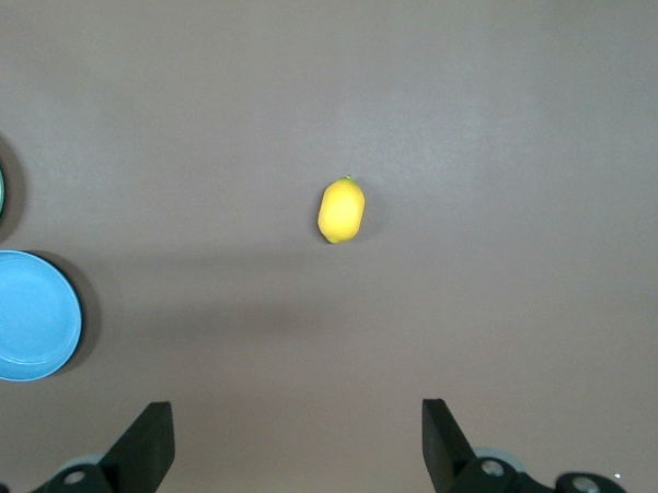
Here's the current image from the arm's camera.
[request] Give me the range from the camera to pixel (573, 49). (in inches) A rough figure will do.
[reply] 23
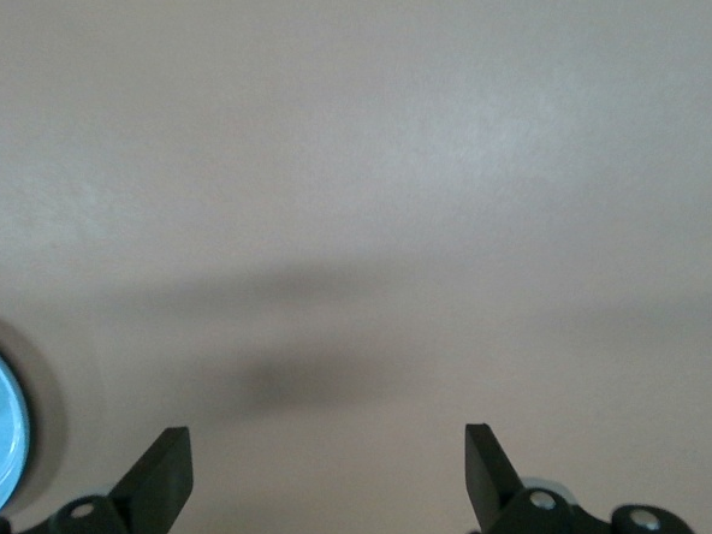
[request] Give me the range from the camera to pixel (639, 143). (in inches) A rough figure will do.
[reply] 13
